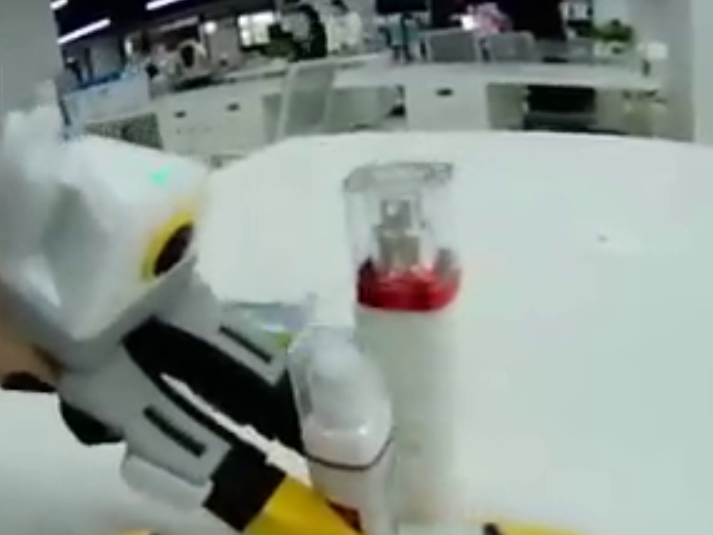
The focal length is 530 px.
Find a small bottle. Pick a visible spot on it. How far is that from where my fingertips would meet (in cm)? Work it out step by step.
Where the fingertips would meet: at (366, 513), depth ≈ 12.8 cm
Small bottle: at (341, 401), depth ≈ 16.6 cm
Ahead = object depth − fingertip depth = 16.6 − 12.8 = 3.8 cm
Right of the fingertips ≈ -0.5 cm
Down from the fingertips ≈ -2.3 cm
Distance = √(ahead² + right² + down²) = √(3.8² + (-0.5)² + (-2.3)²) = 4.5 cm
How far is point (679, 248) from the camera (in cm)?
45.0
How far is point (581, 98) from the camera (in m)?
2.838
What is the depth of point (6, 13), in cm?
352.2
